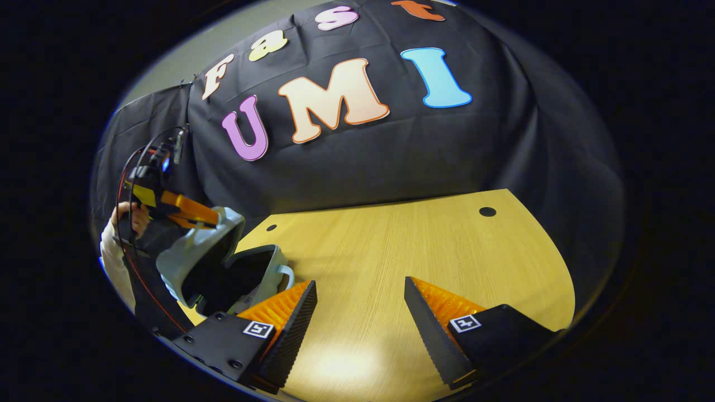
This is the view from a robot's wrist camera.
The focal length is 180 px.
### Could you tell me how far apart the pale blue-grey hard-shell suitcase @ (227, 265) and the surface at (381, 340) really are?
A. 0.496 metres B. 0.330 metres C. 0.746 metres
A

### Work out how far the surface at (504, 191) is from the camera's viewpoint.
A. 1.088 metres B. 0.528 metres
B

### The surface at (443, 305) — depth?
A. 0.058 metres B. 0.092 metres C. 0.145 metres D. 0.229 metres
B

### Please tell me whether the pale blue-grey hard-shell suitcase @ (227, 265) or the surface at (362, 104) is farther from the camera.
A. the surface at (362, 104) B. the pale blue-grey hard-shell suitcase @ (227, 265)
A

### In this photo, does the surface at (277, 222) lie less than 1.9 metres from the point the shot was taken from?
A. No B. Yes
B

